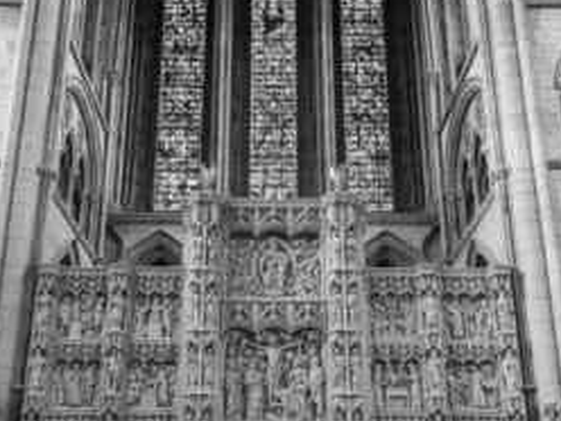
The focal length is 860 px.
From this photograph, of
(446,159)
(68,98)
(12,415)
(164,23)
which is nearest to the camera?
(12,415)

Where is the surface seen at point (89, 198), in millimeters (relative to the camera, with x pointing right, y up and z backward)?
(-4822, 315, -21746)

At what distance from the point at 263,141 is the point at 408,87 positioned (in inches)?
192

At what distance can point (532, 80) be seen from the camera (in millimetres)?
17299

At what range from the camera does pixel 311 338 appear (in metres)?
16.3

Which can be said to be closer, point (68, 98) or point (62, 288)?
point (62, 288)

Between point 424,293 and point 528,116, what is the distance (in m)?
4.08

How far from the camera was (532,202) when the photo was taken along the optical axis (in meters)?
16.4

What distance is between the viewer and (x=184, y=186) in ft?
83.4

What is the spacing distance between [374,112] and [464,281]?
11.0 m

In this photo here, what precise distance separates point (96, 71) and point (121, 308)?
8.62 meters

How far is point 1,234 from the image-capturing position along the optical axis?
1598 centimetres

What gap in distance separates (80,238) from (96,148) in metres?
3.14

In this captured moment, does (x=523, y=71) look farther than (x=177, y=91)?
No

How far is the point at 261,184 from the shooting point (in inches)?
999

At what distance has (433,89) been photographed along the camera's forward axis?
24.4m

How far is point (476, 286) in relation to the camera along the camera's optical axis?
54.6ft

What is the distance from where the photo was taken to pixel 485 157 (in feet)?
64.9

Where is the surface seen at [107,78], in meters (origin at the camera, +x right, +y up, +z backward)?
(-4.83, 3.70, -24.05)

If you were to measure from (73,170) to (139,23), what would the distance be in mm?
8926

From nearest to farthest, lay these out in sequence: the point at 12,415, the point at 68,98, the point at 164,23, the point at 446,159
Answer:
the point at 12,415 → the point at 68,98 → the point at 446,159 → the point at 164,23

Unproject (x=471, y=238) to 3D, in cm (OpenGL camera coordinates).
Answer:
(443, -65, -2010)
